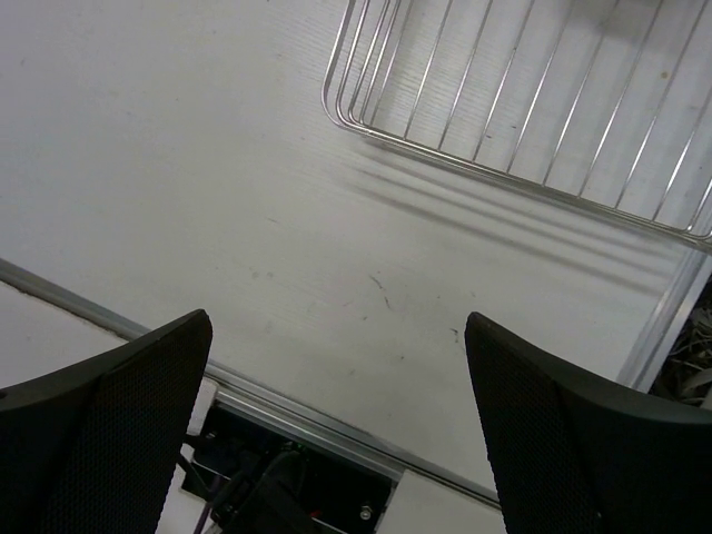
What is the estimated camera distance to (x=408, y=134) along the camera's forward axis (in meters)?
0.387

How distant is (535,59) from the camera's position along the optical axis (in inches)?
14.31

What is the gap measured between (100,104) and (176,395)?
16.50 inches

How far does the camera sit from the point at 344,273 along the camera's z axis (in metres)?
0.412

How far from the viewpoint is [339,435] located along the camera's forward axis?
0.436 m

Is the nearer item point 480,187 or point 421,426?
point 480,187

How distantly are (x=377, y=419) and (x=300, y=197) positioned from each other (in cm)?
22.8

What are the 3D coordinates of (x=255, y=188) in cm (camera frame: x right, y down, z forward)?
(-9.6, -8.1, 41.4)

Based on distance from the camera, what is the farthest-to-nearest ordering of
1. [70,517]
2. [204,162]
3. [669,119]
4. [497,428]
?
[204,162], [669,119], [497,428], [70,517]

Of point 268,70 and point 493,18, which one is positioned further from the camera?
point 268,70

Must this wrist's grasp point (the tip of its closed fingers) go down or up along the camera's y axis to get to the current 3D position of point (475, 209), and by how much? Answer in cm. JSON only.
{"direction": "up", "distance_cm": 7.3}

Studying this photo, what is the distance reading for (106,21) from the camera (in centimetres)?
41.5

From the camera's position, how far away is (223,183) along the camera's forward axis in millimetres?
419

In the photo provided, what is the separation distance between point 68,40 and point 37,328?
29.8cm

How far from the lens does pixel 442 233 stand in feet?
1.292

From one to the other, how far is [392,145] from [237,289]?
20.3cm

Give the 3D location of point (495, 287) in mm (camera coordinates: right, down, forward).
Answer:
(126, 13, 393)

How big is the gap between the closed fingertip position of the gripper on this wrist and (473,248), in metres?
0.269

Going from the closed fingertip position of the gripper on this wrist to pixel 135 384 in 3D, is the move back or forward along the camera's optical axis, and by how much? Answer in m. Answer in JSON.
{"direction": "back", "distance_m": 0.051}

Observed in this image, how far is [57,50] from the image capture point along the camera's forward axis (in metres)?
0.427

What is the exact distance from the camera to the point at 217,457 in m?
0.452

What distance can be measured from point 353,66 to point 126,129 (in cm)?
23.2

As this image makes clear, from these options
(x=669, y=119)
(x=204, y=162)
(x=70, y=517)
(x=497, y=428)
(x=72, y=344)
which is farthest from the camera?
(x=72, y=344)

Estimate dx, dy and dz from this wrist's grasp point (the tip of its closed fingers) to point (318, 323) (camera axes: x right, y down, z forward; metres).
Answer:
(-0.030, 0.031, 0.273)

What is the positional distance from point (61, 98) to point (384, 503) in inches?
20.41

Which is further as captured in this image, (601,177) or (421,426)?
(421,426)

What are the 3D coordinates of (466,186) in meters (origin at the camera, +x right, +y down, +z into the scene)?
(0.098, -0.077, 0.386)
